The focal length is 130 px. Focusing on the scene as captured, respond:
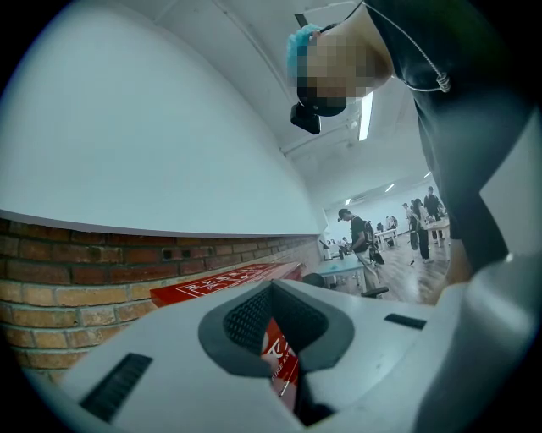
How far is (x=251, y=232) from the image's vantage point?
0.63 meters

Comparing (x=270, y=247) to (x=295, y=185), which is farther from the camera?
(x=295, y=185)

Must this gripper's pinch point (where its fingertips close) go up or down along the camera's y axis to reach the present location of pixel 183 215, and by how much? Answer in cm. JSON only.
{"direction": "up", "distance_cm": 5.8}

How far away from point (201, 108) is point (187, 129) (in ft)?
0.82

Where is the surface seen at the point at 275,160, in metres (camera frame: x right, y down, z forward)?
(0.063, -0.668, 1.433)

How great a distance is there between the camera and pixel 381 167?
2288 mm

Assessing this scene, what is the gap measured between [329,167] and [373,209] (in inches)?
92.89

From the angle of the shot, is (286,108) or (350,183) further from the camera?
(350,183)

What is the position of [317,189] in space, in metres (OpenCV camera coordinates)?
(1.150, -0.684, 2.998)

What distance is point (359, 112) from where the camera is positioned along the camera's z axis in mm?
1293

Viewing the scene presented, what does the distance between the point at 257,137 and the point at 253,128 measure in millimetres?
107

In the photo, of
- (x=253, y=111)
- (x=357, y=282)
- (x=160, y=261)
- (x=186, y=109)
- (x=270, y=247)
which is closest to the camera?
(x=160, y=261)

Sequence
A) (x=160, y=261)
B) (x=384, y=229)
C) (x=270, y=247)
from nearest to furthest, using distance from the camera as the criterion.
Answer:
(x=160, y=261) < (x=270, y=247) < (x=384, y=229)

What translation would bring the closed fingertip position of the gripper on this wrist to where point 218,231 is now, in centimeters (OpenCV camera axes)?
(-20.0, 0.0, 34.0)

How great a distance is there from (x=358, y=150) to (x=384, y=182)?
37.02 inches

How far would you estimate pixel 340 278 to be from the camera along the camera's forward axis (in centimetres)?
290.2

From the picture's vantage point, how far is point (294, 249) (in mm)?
1457

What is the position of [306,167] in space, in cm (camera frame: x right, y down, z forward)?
(84.4, -114.9, 277.5)

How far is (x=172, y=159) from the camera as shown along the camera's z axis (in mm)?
346

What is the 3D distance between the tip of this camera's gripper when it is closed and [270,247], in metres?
0.92

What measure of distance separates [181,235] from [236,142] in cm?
68.3

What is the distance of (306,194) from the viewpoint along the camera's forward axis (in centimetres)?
256.7

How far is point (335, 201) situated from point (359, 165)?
1.04 m

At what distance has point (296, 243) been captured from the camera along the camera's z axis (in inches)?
62.26

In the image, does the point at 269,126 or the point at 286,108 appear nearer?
the point at 286,108

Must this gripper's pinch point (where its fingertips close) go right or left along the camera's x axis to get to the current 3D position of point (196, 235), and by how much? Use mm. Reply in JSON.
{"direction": "left", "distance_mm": 259}

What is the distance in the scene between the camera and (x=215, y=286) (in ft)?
0.72
